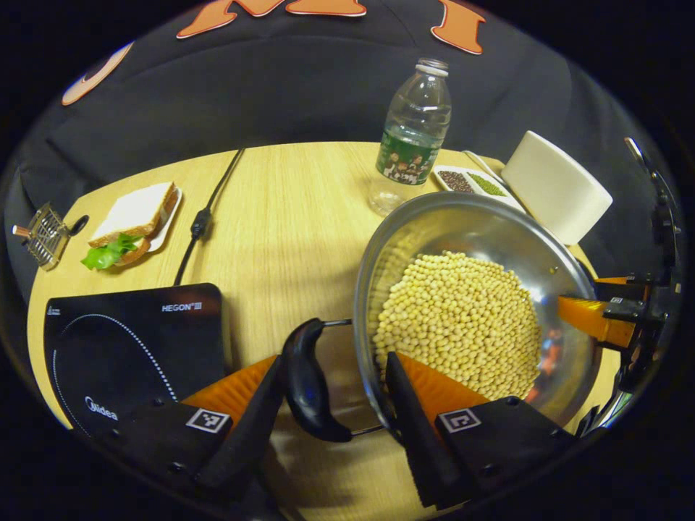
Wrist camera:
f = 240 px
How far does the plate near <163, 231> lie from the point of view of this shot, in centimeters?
20.6 centimeters.
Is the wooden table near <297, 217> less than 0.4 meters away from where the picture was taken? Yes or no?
Yes.
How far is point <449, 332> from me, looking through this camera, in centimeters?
16.7 centimeters.
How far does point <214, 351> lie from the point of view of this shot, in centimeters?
12.0 centimeters.
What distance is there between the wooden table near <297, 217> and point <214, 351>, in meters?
0.184 meters.
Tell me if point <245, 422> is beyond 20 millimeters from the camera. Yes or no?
Yes.
